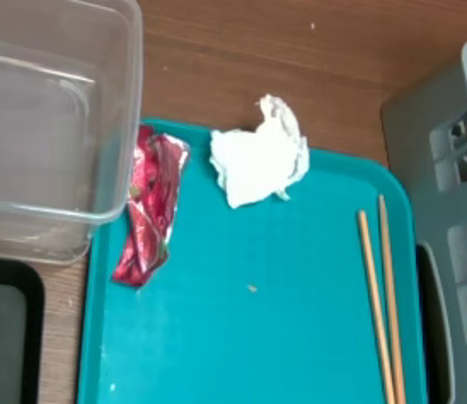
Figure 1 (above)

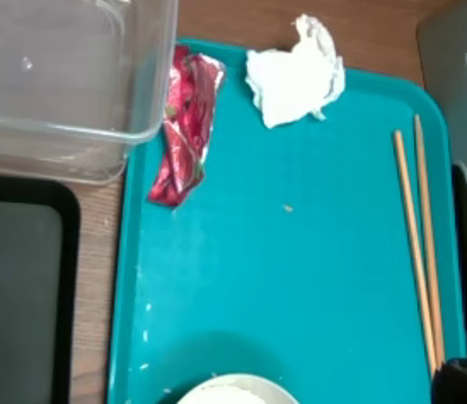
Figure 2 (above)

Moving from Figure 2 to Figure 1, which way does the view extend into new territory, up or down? Up
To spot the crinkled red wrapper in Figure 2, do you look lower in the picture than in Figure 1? No
